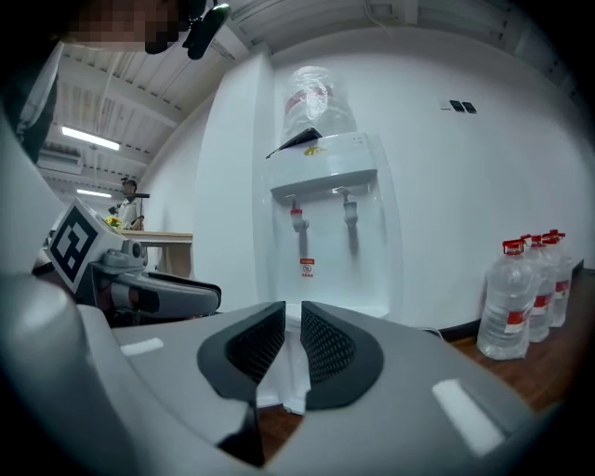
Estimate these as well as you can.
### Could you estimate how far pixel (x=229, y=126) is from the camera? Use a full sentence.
The camera's distance to pixel (x=229, y=126) comes out to 26.6 inches.

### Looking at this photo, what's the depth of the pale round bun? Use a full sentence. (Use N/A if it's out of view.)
N/A

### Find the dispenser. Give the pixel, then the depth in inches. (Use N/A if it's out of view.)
(x=325, y=215), 12.0 inches

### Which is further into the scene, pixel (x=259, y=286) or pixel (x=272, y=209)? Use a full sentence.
Measured from the camera, the farther of pixel (x=259, y=286) and pixel (x=272, y=209) is pixel (x=259, y=286).

